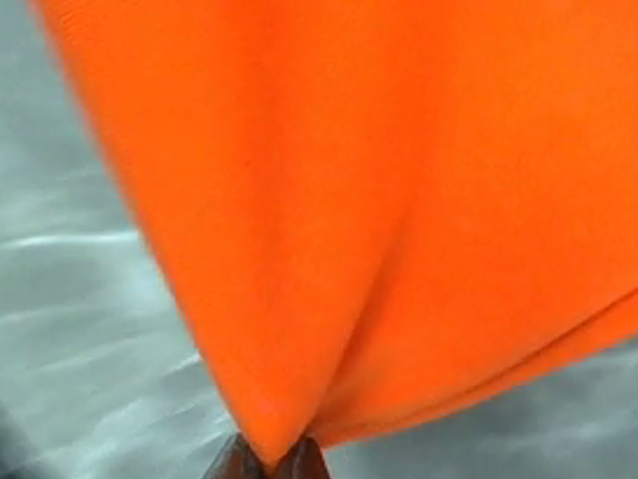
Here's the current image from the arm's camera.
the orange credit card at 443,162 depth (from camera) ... not in this picture
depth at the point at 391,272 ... 15.8 cm
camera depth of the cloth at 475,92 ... 15.6 cm
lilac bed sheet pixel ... not in view
